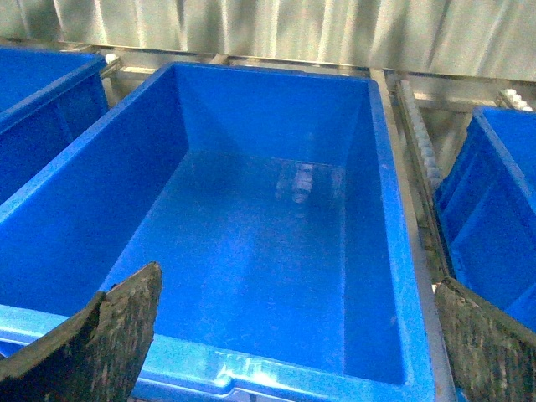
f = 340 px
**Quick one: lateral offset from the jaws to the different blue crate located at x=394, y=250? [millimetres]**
right by 96 millimetres

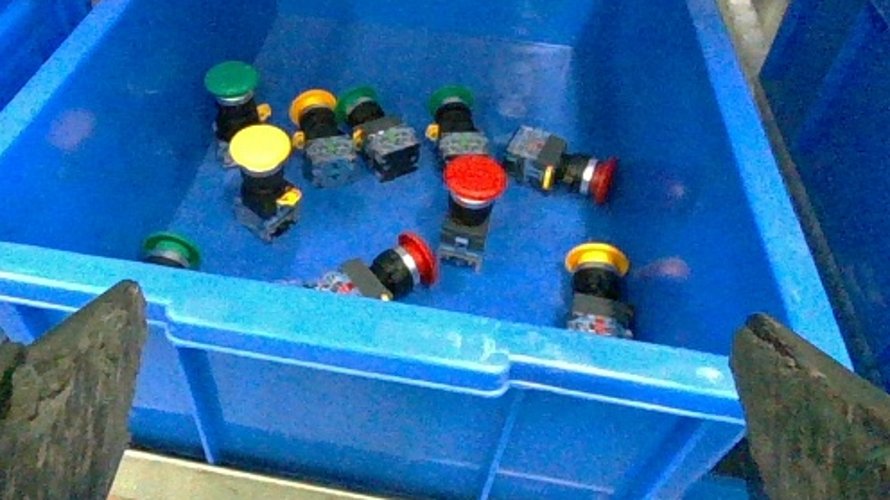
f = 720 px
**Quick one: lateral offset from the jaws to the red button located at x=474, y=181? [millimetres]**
right by 56 millimetres

